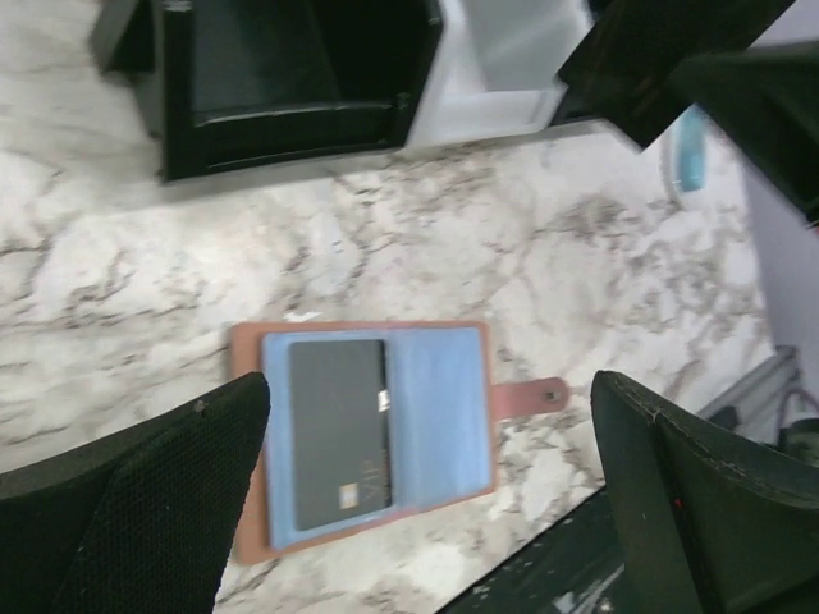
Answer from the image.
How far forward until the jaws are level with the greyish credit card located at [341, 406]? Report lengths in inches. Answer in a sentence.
The remaining forward travel before the fingers are even with the greyish credit card located at [341, 406] is 2.2 inches.

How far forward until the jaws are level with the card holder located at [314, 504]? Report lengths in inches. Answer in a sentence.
The remaining forward travel before the fingers are even with the card holder located at [314, 504] is 0.6 inches.

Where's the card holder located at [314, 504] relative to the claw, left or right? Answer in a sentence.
For alignment with the card holder located at [314, 504], the direction of travel is left.

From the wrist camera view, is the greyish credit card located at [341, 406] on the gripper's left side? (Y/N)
Y

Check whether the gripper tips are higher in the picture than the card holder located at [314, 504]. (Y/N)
Y.

